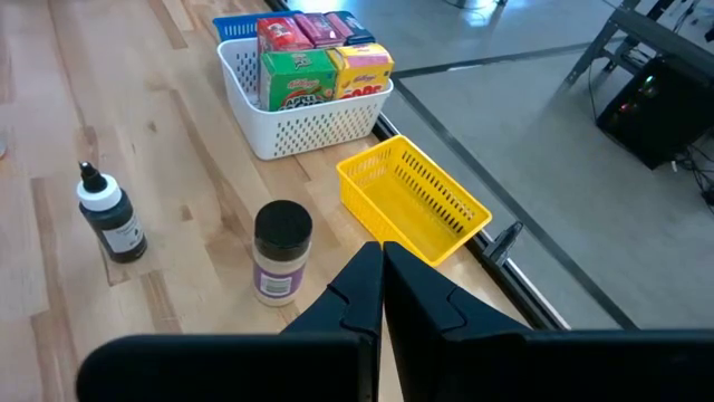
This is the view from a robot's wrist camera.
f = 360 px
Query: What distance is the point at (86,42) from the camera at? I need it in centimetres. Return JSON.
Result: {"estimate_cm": 52.5}
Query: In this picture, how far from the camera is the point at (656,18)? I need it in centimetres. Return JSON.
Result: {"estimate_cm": 251.4}
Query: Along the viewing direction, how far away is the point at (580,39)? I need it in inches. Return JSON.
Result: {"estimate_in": 125.3}
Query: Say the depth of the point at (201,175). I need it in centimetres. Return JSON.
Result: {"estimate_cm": 42.4}
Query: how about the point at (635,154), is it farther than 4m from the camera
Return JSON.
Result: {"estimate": false}
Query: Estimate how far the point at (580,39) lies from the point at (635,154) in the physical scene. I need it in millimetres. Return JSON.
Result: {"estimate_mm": 1531}
